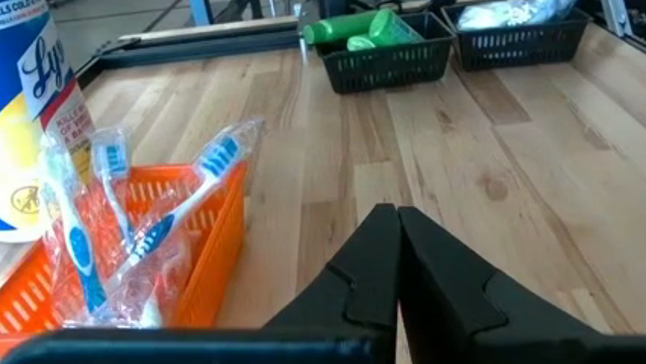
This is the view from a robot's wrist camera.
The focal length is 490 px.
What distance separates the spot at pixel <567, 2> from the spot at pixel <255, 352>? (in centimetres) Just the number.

63.9

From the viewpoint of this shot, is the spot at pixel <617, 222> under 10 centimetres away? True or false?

False

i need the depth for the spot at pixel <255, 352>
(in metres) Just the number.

0.035

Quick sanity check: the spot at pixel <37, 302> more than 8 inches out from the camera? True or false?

True

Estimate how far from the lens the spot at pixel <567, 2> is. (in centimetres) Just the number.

55.5

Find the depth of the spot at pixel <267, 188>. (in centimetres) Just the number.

42.7

